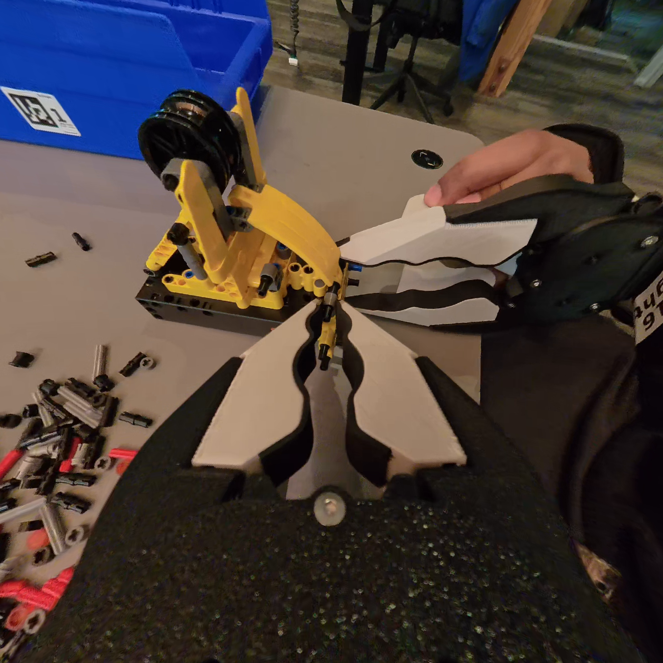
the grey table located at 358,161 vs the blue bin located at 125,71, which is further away The grey table lies farther out.
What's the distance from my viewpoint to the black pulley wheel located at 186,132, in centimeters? 9.4 centimeters.
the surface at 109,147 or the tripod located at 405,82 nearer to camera Going with the surface at 109,147.
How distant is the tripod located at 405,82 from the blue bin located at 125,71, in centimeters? About 200.1 centimeters, straight-line.
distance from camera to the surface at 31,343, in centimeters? Roughly 17.1 centimeters.
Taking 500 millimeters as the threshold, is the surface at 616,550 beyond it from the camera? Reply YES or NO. NO
